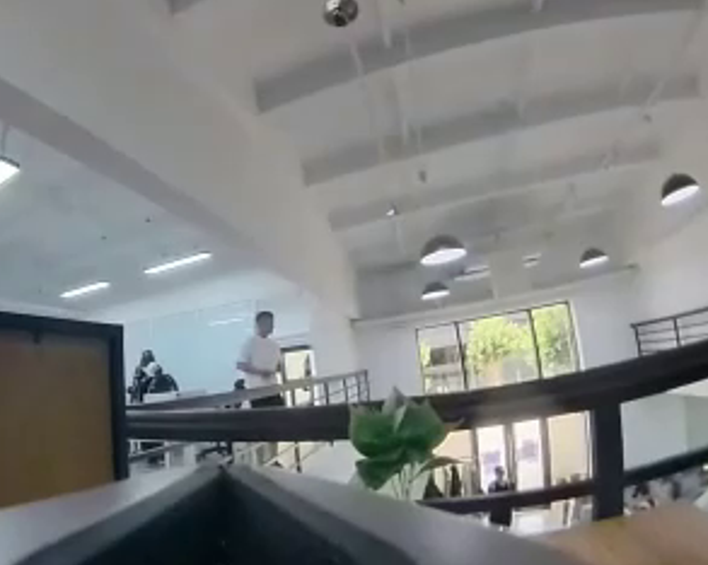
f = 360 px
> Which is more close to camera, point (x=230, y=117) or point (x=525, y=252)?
Point (x=230, y=117)
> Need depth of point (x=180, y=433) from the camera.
0.83 meters
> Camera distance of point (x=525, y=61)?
3.50 meters
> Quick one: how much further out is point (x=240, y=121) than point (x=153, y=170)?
1.43 meters
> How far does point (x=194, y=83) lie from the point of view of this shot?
2.28 meters
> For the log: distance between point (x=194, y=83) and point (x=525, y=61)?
3.24 meters
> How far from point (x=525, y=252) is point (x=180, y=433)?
6.66 meters
